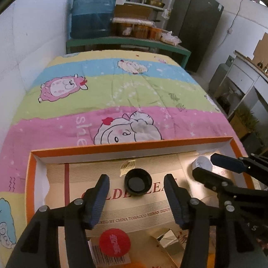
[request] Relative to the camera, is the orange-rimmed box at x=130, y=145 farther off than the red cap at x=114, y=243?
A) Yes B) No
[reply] A)
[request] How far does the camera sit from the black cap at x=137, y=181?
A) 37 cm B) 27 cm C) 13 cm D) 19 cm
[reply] C)
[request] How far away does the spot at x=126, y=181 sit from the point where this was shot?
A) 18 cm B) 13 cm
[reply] B)
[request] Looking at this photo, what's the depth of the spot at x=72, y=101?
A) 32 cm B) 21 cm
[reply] B)
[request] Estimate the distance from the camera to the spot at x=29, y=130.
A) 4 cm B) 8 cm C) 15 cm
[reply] C)
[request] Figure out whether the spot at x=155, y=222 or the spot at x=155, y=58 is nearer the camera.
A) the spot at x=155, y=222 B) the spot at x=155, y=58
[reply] A)
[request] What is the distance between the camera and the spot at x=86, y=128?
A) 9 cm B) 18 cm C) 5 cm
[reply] B)
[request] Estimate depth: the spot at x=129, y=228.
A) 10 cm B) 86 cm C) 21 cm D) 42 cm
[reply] A)
